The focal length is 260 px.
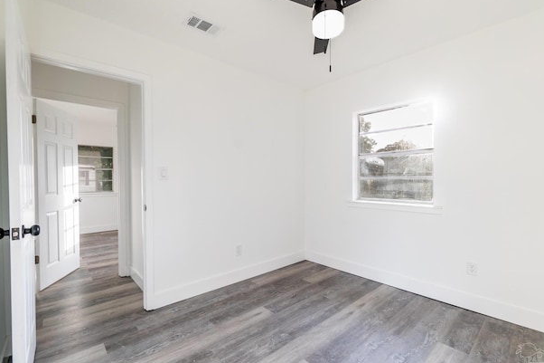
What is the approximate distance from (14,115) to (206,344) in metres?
1.82

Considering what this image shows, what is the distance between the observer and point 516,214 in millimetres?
2125

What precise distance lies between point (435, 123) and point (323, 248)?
204 centimetres

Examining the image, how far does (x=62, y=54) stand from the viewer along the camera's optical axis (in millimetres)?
2029

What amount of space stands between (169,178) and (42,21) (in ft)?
4.80

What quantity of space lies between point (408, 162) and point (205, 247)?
2.39 m

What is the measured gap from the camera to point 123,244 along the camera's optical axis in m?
3.27

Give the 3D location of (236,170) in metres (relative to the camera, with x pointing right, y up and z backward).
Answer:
(-0.42, 0.13, -3.08)

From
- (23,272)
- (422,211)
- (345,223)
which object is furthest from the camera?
(345,223)

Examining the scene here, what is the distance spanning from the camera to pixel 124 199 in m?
3.25

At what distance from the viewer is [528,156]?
206cm

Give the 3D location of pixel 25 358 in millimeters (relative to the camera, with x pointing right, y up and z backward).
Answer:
(-1307, -936, -1427)

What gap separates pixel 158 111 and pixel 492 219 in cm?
314

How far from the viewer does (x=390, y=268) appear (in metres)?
2.89

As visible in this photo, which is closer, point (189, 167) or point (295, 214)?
point (189, 167)

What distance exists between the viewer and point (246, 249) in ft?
10.4

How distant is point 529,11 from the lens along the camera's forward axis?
6.57ft

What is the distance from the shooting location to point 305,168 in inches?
151

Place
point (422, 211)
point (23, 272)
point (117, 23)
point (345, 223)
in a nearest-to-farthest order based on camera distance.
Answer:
point (23, 272) → point (117, 23) → point (422, 211) → point (345, 223)

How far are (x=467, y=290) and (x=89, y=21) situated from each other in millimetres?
3962

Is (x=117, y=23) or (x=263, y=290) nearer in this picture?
(x=117, y=23)

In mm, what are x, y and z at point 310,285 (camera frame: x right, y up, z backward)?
(432, -1162, -2938)

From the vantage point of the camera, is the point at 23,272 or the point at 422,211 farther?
the point at 422,211
